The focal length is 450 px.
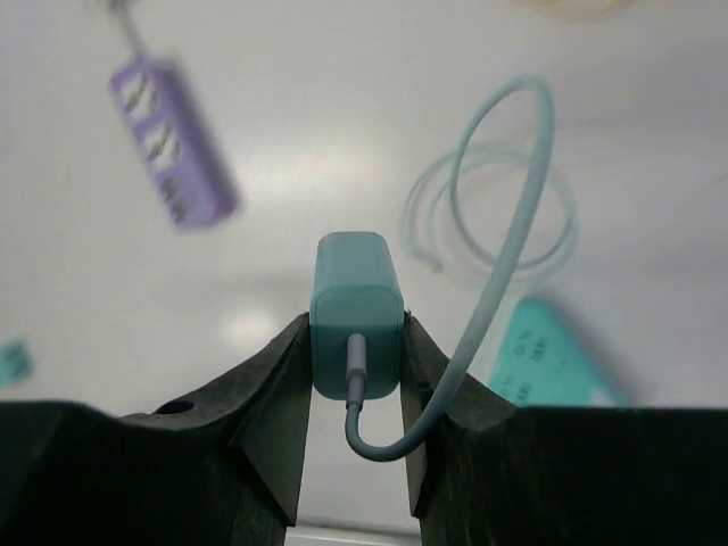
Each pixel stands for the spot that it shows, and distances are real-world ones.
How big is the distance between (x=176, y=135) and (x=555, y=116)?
0.332 m

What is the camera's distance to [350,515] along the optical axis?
1.536ft

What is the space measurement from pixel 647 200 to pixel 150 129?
1.434 ft

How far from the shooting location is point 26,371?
20.87 inches

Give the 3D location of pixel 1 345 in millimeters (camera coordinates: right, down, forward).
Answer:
(-448, 90, 532)

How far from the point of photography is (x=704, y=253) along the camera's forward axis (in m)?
0.355

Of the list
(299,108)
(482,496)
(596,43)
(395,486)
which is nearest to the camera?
(482,496)

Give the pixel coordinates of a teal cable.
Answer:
(354,411)

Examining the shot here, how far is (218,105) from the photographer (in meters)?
0.423

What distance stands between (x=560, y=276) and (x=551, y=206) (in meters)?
0.061

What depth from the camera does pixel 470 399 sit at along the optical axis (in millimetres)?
79

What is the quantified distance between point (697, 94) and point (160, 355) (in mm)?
552

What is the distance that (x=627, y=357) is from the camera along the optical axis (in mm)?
382

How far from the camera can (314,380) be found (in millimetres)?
136

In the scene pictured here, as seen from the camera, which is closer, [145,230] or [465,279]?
[465,279]

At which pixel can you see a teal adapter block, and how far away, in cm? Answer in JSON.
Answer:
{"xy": [355, 286], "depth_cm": 12.8}

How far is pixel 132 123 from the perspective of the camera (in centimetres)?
41.2

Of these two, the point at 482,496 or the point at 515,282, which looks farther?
the point at 515,282

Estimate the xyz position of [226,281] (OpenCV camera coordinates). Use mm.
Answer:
(-148, 11, 452)
